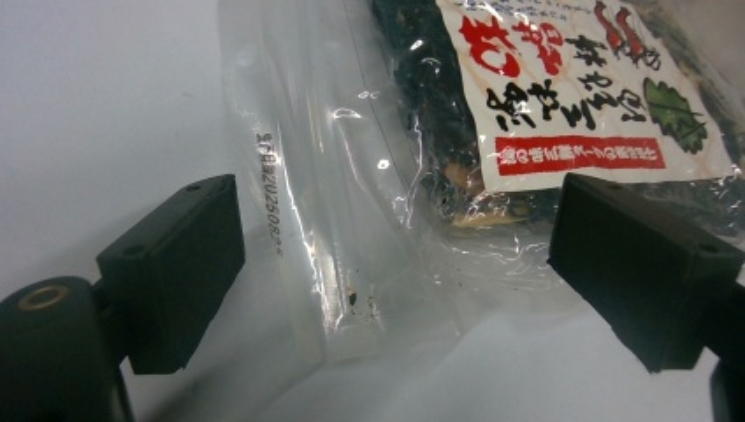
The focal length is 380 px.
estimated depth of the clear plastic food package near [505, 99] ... 135 millimeters.
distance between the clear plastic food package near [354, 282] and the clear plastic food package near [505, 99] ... 83 millimeters.
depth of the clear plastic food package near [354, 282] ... 112 millimeters.
